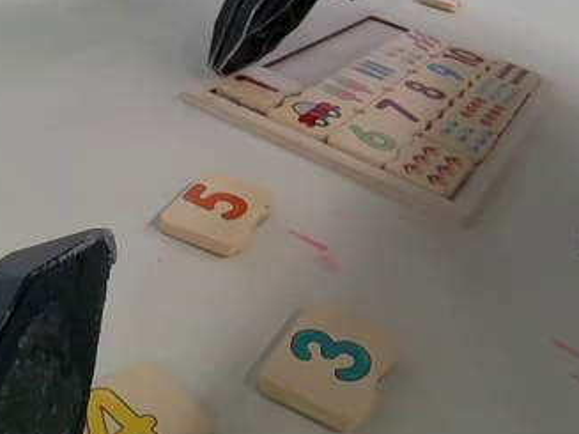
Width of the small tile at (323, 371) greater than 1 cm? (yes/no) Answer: Yes
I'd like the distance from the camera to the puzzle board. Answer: 32.0 cm
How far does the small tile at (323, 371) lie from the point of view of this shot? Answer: 17.4 cm
